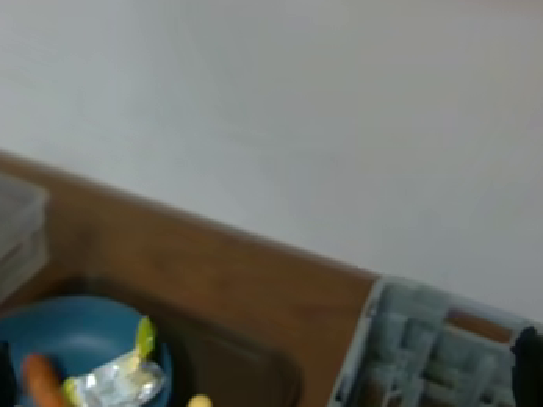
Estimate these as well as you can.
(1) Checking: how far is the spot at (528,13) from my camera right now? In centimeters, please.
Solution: 45.2 cm
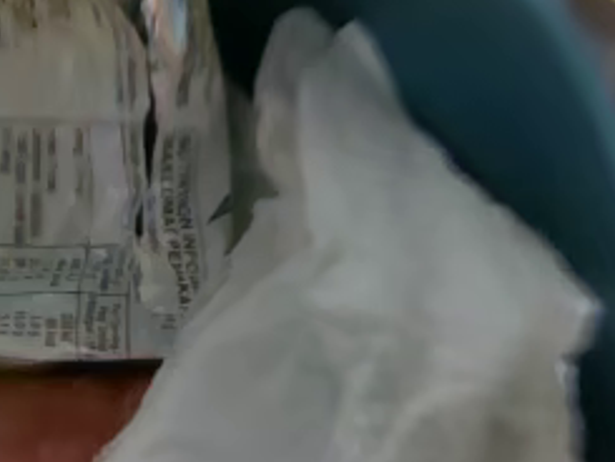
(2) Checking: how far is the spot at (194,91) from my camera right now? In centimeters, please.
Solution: 11.4 cm
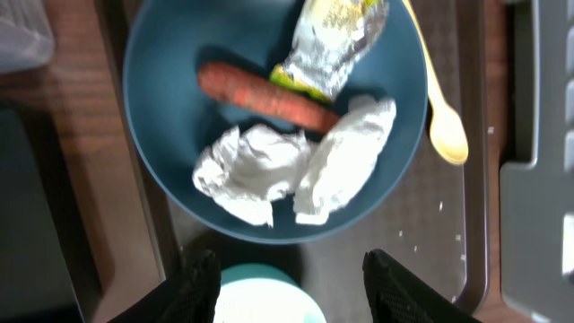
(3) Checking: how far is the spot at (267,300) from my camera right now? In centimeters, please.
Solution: 21.2 cm
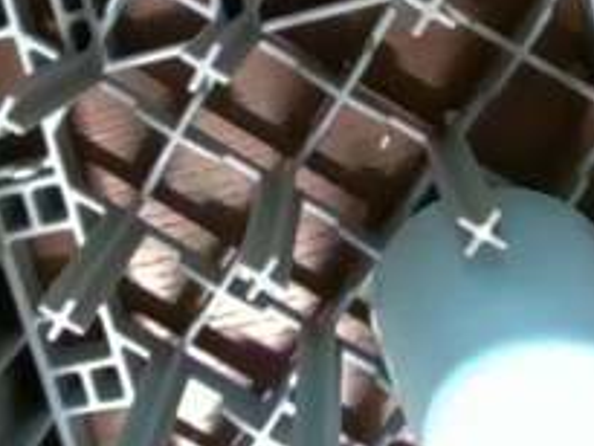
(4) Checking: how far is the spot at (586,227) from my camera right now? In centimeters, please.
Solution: 27.6 cm
